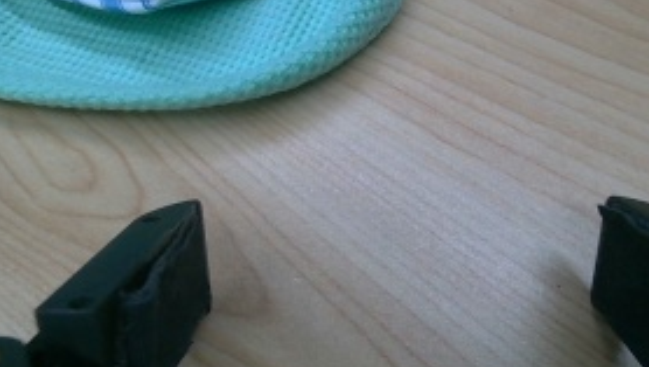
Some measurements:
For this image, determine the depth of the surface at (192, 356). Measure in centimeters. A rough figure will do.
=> Approximately 10 centimeters.
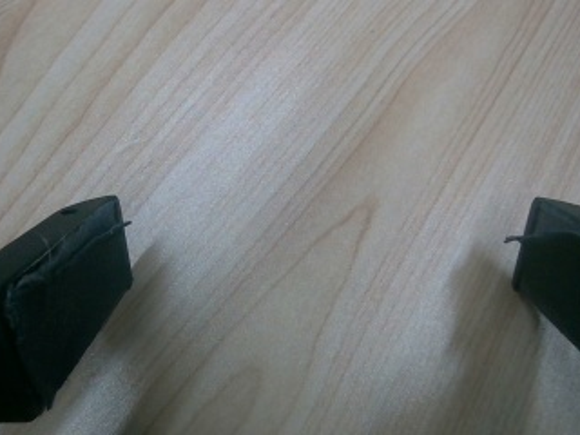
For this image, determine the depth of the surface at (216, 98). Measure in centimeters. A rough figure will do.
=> Approximately 12 centimeters.
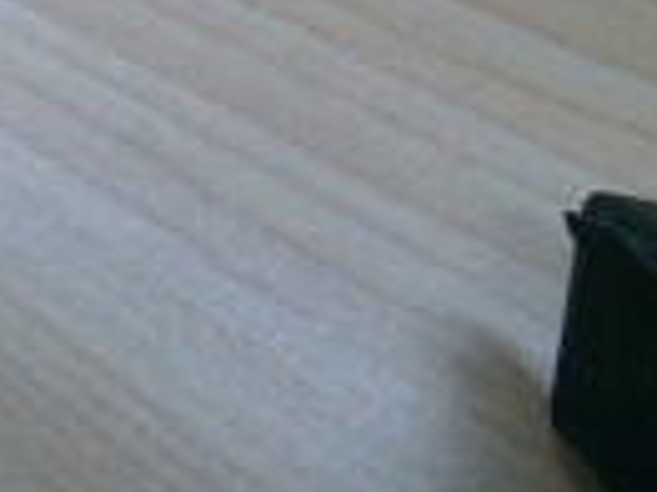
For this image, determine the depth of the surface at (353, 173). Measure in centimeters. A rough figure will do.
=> Approximately 12 centimeters.
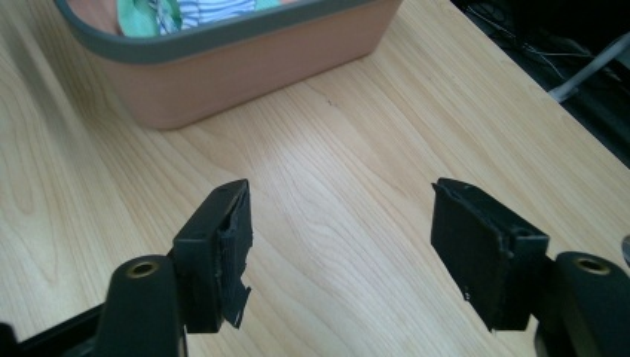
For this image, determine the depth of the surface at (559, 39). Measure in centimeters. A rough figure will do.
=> Approximately 166 centimeters.
